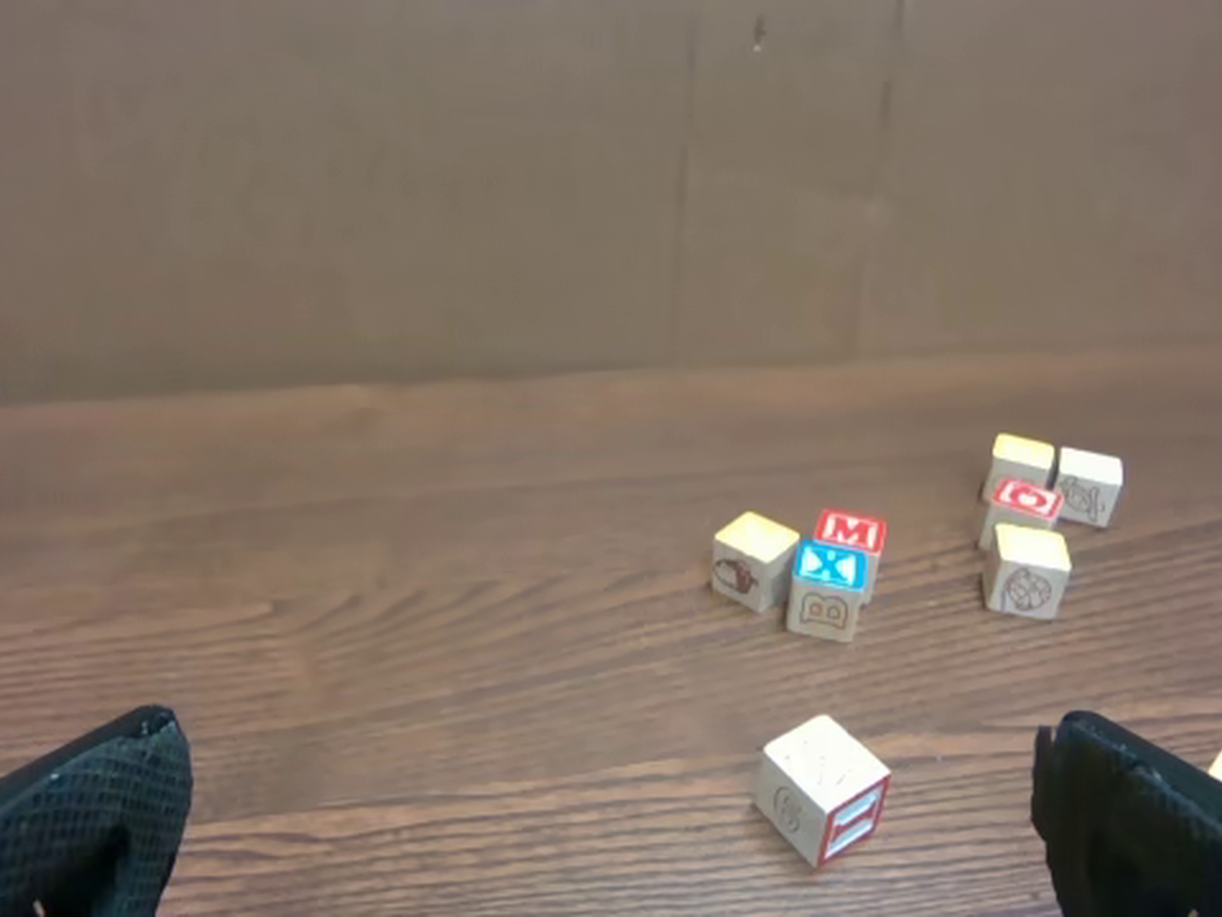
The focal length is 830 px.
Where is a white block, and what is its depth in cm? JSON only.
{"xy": [1088, 469], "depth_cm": 44.5}
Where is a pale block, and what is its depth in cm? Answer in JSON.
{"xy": [821, 775], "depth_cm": 26.8}
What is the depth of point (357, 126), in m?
0.54
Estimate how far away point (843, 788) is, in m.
0.26
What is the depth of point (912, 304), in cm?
65.0
